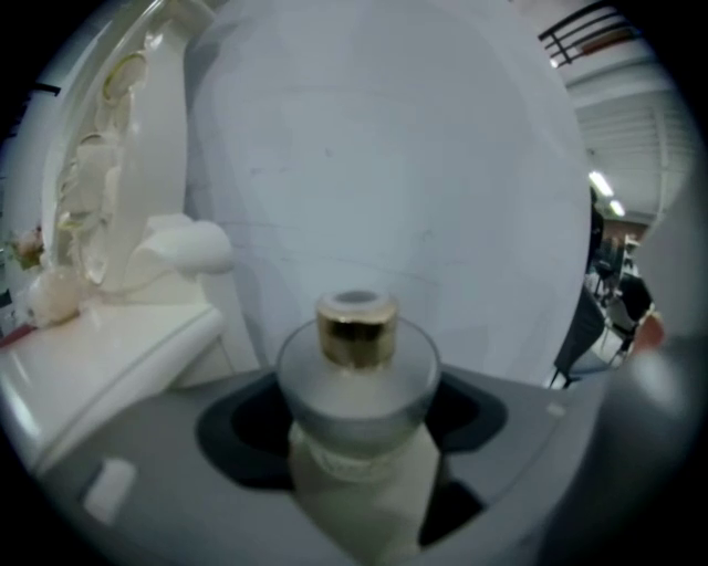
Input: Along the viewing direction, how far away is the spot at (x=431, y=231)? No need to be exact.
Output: Close to 5 in.
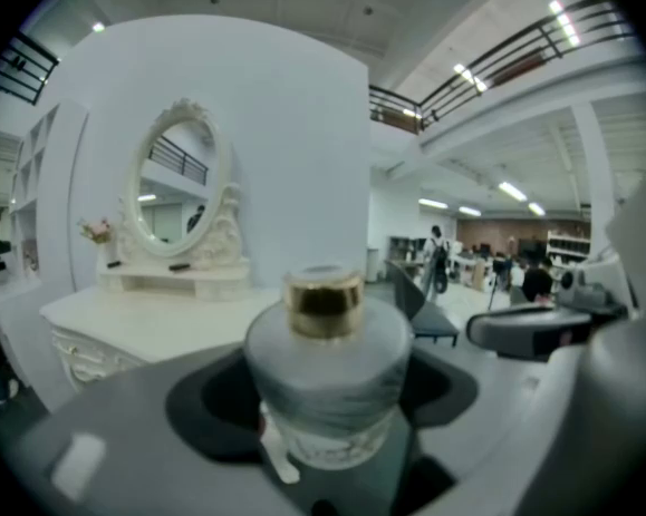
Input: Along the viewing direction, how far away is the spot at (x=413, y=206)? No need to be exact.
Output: Close to 167 in.
